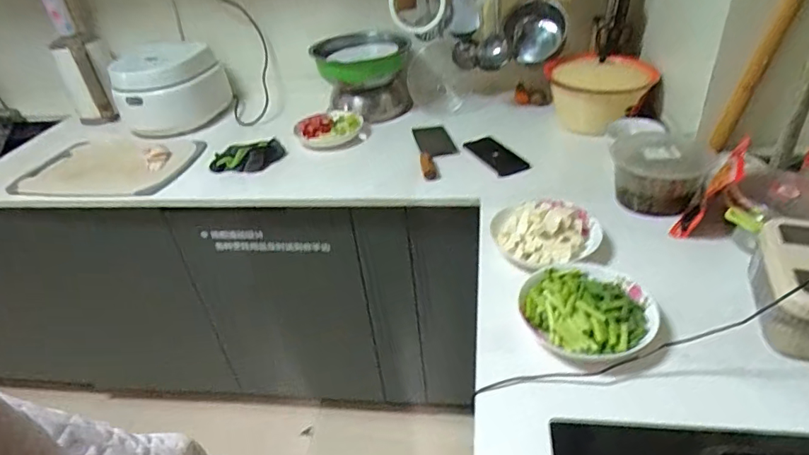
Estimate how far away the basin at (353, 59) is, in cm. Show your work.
Edge pixels: (310, 56), (411, 42)
Actual size: about 26.2 cm
Size in pixels = sqrt((411 - 310)^2 + (56 - 42)^2) = 102 px
Focal length: about 500 px
Depth = focal length * actual size / size in pixels = 500 * 26.2 / 102 = 128.4 cm
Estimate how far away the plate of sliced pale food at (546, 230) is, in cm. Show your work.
Edge pixels: (495, 244), (597, 220)
Actual size: about 17.3 cm
Size in pixels = sqrt((597 - 495)^2 + (244 - 220)^2) = 105 px
Depth = focal length * actual size / size in pixels = 500 * 17.3 / 105 = 82.4 cm
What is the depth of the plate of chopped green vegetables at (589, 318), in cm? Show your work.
Edge pixels: (518, 311), (660, 311)
Actual size: about 19.6 cm
Size in pixels = 660 - 518 = 142 px
Depth = focal length * actual size / size in pixels = 500 * 19.6 / 142 = 69.0 cm
